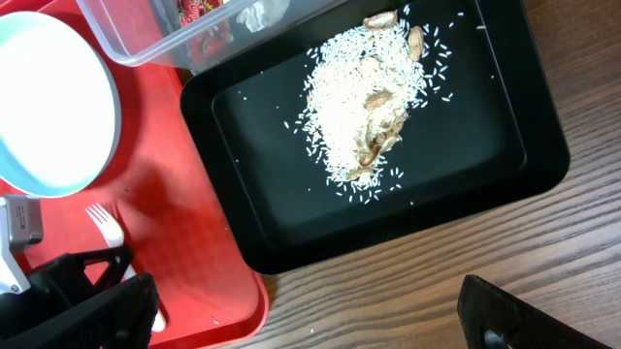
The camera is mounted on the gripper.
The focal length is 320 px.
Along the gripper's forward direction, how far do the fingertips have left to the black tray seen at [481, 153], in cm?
18.1 centimetres
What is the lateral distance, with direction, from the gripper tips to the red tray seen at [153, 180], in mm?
left by 163 millimetres
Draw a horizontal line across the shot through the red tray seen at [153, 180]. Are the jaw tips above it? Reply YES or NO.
NO
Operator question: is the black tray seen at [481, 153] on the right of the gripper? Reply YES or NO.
YES
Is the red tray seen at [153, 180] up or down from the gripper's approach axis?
down
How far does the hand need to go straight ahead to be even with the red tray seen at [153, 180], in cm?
22.3 centimetres
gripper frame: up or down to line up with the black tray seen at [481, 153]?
down
